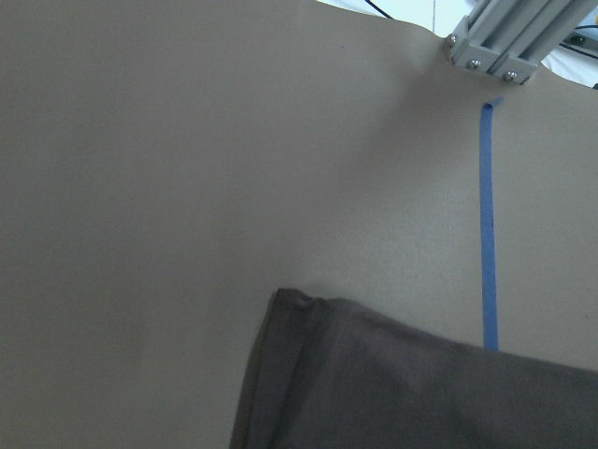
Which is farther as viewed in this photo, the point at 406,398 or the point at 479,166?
the point at 479,166

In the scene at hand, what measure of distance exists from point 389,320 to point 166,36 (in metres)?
0.242

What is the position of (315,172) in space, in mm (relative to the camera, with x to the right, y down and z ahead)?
(10, -36, 287)

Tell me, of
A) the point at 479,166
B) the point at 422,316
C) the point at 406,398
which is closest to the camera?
the point at 406,398

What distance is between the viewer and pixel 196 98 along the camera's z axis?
0.947ft

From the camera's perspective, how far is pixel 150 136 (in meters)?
0.271

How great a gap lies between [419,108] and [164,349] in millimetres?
244

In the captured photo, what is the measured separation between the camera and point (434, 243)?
287 millimetres

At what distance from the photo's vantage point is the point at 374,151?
11.97 inches

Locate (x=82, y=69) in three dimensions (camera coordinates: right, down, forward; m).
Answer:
(-0.139, -0.101, 0.278)

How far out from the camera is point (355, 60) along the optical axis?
33.3 centimetres

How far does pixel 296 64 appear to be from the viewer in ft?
1.044

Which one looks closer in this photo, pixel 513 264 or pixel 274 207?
pixel 274 207

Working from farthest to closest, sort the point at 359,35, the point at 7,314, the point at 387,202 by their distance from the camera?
1. the point at 359,35
2. the point at 387,202
3. the point at 7,314

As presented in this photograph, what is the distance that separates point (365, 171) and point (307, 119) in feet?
0.179

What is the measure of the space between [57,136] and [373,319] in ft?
0.710

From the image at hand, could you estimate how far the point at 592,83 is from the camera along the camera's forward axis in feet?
1.670

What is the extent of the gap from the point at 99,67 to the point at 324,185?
165 mm

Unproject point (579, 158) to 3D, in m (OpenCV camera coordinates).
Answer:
(0.224, -0.055, 0.346)

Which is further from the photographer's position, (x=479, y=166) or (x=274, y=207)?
(x=479, y=166)

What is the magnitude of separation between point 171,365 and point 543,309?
23.6 centimetres

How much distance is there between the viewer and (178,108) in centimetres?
28.3

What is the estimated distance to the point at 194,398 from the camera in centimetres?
22.1
